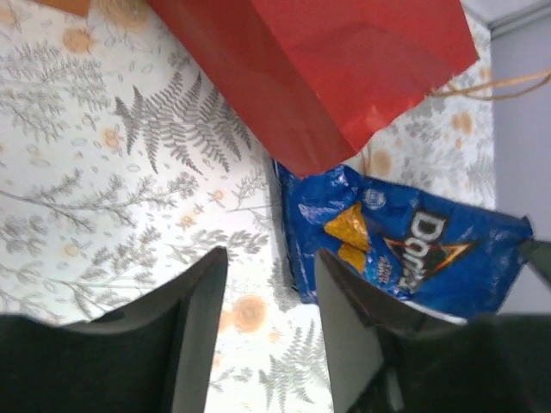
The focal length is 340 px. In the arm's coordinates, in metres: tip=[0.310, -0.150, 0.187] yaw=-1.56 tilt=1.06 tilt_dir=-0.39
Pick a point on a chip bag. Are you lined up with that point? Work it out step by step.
Chip bag: pixel (442, 254)
Spot straight below the gripper: (156, 241)
Offset right in the picture ~ 0.255 m
Offset up in the picture ~ -0.015 m
Picture right, in the arm's axes = (cos(yaw), sin(yaw)) = (cos(-1.56), sin(-1.56)) = (0.011, -1.000)
Picture up, in the arm's axes = (-sin(yaw), cos(yaw)) = (1.000, 0.011)
Move = offset right * picture right + offset up * picture up = 0.255 * (0.011, -1.000) + (-0.015) * (1.000, 0.011) = (-0.012, -0.255) m
Goal = tip + move = (0.310, -0.150) + (-0.012, -0.255) = (0.298, -0.405) m
Distance to move = sqrt((-0.012)**2 + (-0.255)**2) = 0.255 m
Lined up (within 0.02 m)? 0.255 >= 0.02, so no
